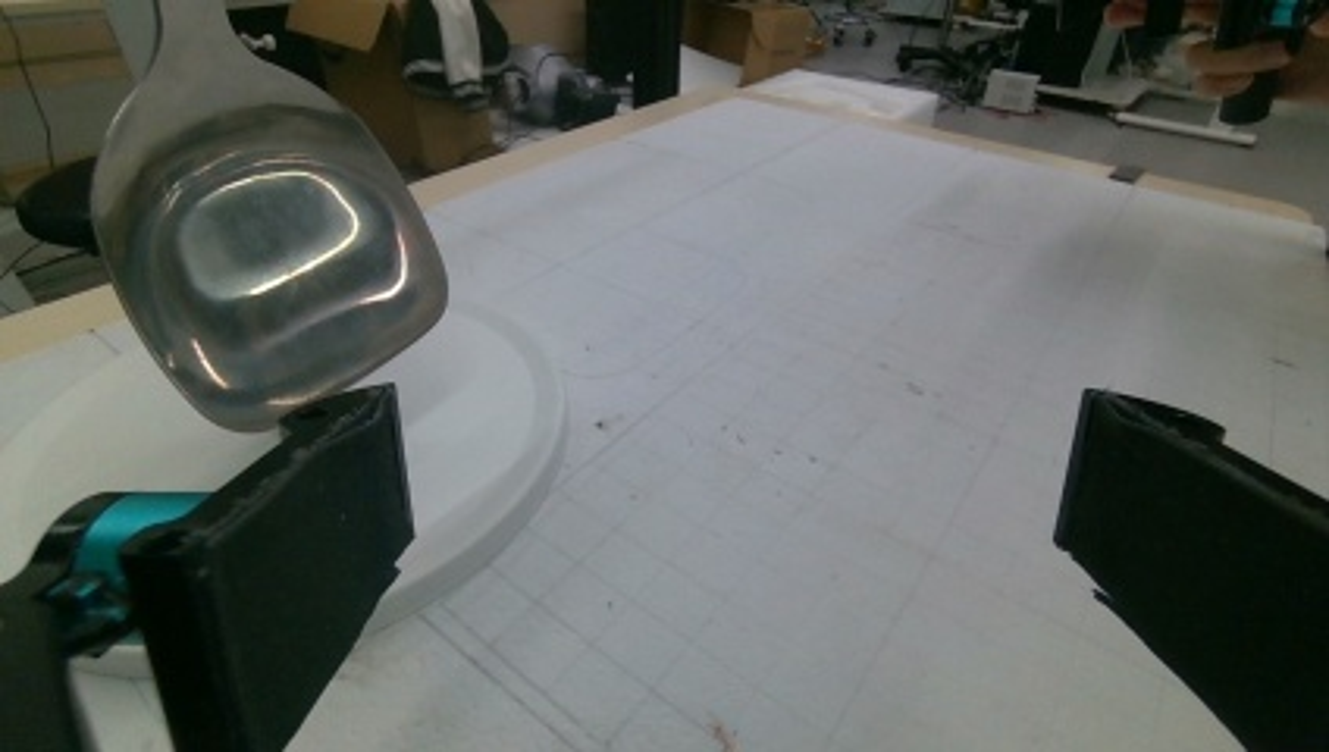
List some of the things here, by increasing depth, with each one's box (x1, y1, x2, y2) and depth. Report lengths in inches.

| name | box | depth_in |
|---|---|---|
| metal spatula | [91, 0, 448, 429] | 7.8 |
| white round plate | [0, 304, 567, 677] | 11.0 |
| cardboard box | [288, 0, 495, 172] | 76.0 |

